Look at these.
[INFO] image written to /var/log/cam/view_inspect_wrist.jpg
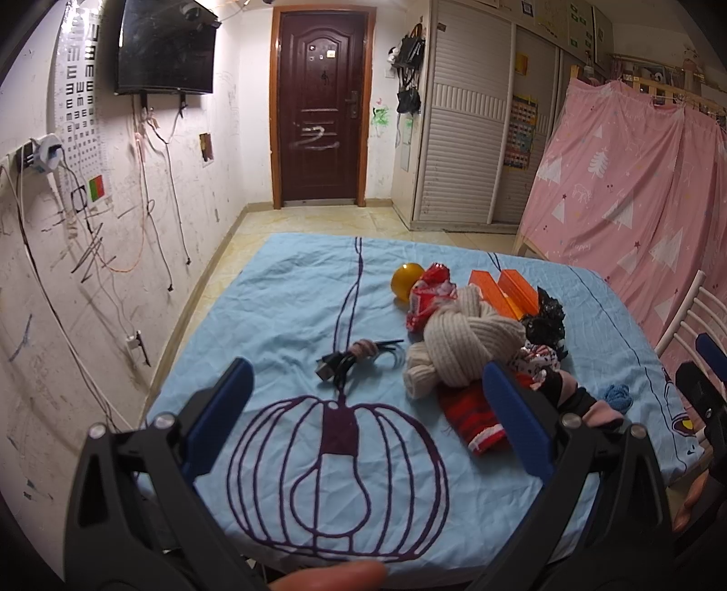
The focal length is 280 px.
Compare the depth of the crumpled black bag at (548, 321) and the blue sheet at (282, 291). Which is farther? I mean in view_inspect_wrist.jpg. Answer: the blue sheet
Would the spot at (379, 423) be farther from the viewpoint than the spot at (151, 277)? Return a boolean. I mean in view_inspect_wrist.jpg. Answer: false
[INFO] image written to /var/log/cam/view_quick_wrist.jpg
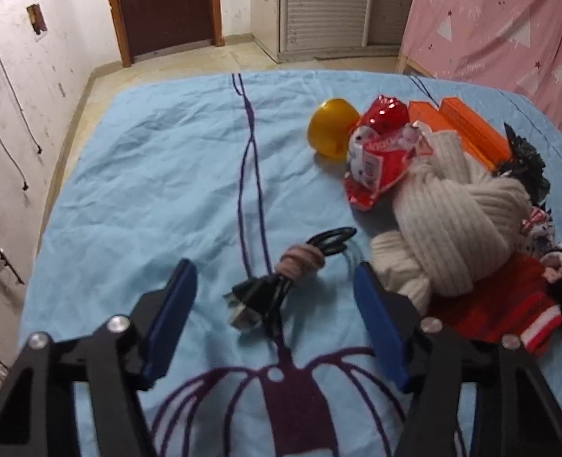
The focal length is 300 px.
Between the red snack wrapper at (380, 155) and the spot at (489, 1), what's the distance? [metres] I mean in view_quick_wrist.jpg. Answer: approximately 1.660 m
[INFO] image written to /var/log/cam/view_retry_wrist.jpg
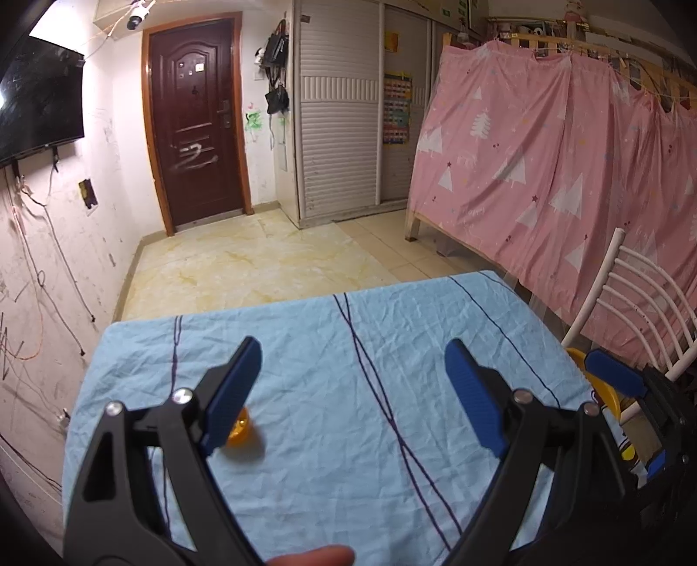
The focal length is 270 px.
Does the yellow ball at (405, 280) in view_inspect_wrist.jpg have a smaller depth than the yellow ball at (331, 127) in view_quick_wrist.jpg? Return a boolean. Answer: false
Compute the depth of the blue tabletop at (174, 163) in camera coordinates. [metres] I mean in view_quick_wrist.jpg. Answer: approximately 0.193 m
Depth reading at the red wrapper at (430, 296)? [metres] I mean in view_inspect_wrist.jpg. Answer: approximately 0.223 m
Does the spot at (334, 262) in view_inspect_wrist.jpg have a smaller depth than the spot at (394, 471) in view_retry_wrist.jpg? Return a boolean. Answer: false
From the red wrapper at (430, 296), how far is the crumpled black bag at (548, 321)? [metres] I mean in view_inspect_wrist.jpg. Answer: approximately 0.121 m
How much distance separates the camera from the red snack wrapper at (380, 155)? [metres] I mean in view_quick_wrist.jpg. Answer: approximately 0.132 m
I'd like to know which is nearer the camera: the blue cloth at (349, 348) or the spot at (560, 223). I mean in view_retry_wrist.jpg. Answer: the blue cloth at (349, 348)
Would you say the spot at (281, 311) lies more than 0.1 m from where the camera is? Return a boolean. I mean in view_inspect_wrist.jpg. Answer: true
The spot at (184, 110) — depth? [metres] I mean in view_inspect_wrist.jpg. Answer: approximately 1.011 m
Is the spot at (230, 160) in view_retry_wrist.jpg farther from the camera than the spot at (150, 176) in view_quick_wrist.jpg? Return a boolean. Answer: true
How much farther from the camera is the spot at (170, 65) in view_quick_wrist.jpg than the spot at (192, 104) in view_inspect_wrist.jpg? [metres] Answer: 0.833 m
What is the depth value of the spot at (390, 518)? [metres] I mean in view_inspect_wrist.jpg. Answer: approximately 0.123 m
